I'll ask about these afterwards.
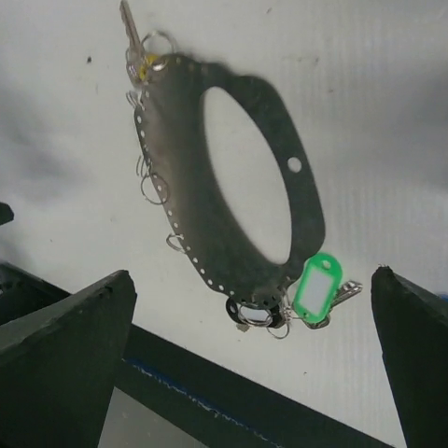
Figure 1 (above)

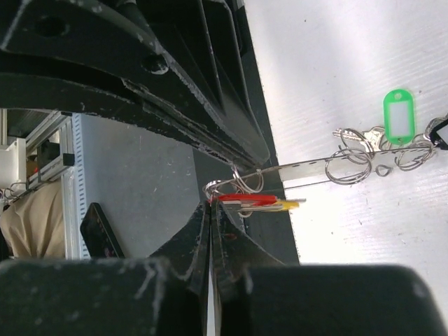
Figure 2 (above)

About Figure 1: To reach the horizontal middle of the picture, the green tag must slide left.
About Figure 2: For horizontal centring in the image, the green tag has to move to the left.
